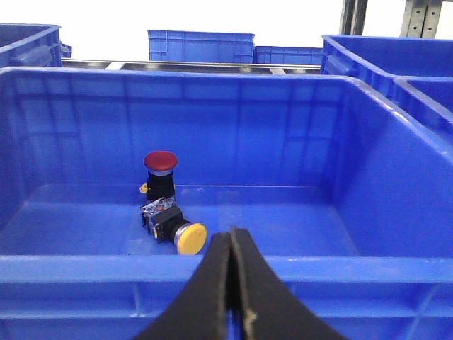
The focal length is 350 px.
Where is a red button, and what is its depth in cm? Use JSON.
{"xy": [158, 161], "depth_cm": 40.8}
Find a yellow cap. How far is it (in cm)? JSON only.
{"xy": [192, 239], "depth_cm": 37.2}
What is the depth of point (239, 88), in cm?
42.6
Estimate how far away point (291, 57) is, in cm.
174.7
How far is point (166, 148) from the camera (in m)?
0.461
